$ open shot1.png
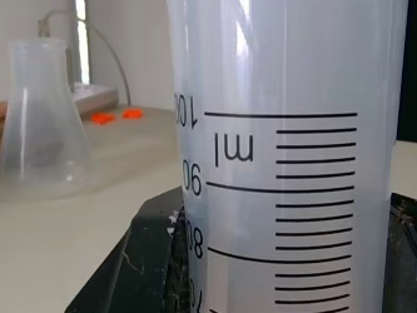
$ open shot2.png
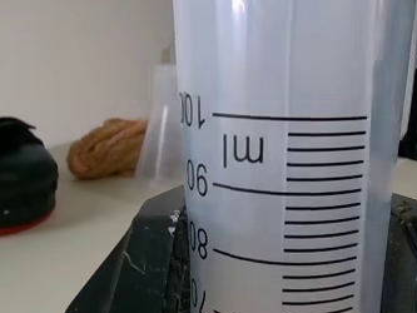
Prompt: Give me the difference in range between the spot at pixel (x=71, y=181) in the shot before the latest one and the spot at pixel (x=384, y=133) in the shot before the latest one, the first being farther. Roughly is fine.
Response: 358 mm.

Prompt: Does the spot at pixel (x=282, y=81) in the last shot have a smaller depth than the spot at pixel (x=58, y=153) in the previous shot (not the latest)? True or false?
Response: True.

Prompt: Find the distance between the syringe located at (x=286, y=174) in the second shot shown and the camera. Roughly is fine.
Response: 68 mm.

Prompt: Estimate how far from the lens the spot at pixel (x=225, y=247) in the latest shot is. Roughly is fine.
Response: 75 mm.

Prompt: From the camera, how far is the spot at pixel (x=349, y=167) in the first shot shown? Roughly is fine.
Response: 70 mm.

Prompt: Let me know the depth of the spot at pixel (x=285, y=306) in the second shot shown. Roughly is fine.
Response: 73 mm.

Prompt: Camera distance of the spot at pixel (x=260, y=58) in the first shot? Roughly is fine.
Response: 68 mm.

